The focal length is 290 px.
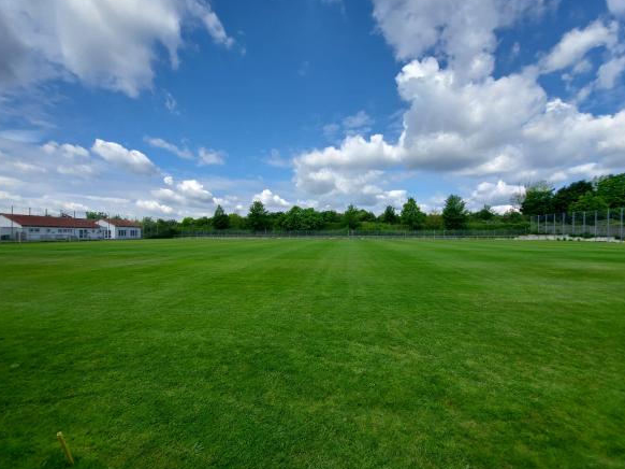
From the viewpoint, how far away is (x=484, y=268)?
44.5ft

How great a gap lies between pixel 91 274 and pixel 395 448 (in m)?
13.4

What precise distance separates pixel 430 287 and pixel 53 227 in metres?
77.3

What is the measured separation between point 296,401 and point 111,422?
1.90 m

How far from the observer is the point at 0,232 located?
2010 inches

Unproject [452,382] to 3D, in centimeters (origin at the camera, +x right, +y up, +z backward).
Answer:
(176, -186, -368)

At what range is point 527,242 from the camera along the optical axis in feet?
140

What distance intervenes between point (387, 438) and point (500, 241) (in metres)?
52.5

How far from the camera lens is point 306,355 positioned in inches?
175

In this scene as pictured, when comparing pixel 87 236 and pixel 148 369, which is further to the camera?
pixel 87 236

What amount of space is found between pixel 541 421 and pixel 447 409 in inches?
35.1

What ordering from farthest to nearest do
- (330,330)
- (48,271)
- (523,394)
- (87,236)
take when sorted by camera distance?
(87,236), (48,271), (330,330), (523,394)

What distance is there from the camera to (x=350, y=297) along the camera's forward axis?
26.5 feet

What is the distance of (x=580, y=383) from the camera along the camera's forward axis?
3.65 meters

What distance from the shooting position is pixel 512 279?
35.3ft

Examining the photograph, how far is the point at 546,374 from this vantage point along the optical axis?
387cm

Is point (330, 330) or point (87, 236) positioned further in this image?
point (87, 236)

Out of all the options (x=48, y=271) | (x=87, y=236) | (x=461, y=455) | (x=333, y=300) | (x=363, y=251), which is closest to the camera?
(x=461, y=455)

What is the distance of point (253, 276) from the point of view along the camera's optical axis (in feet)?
37.4

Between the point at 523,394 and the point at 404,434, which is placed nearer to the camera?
the point at 404,434

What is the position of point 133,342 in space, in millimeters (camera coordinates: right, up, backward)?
(-3029, -1836, -4931)

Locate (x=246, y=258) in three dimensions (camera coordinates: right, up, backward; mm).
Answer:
(-4137, -1544, -18279)

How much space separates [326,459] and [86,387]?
309 centimetres
